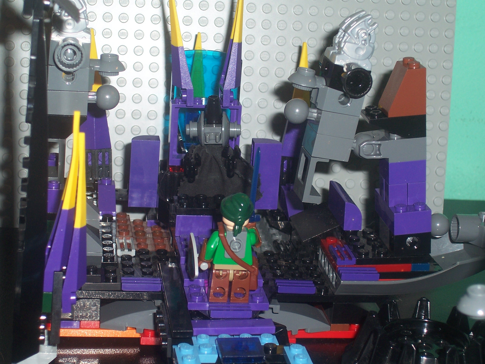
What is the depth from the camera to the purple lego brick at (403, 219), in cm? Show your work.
Edges: (375, 208), (431, 226)
Physical size across the view ≈ 2.5 cm
Size in the image = √((431 − 375)² + (226 − 208)²) = 59 px
Focal length ≈ 1150 px
Distance = focal length × physical size ÷ size in the image = 1150 × 2.5 ÷ 59 = 48.7 cm
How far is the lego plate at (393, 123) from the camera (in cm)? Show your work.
Edges: (362, 116), (425, 127)
Physical size across the view ≈ 2.7 cm
Size in the image = √((425 − 362)² + (127 − 116)²) = 64 px
Distance = focal length × physical size ÷ size in the image = 1150 × 2.7 ÷ 64 = 48.5 cm
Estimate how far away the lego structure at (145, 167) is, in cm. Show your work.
Edges: (145, 135), (142, 207)
Physical size across the view ≈ 3.3 cm
Size in the image = √((145 − 142)² + (207 − 135)²) = 72 px
Distance = focal length × physical size ÷ size in the image = 1150 × 3.3 ÷ 72 = 52.7 cm
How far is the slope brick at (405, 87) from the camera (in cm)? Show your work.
Edges: (404, 57), (404, 116)
Physical size across the view ≈ 2.4 cm
Size in the image = 116 − 57 = 59 px
Distance = focal length × physical size ÷ size in the image = 1150 × 2.4 ÷ 59 = 46.8 cm
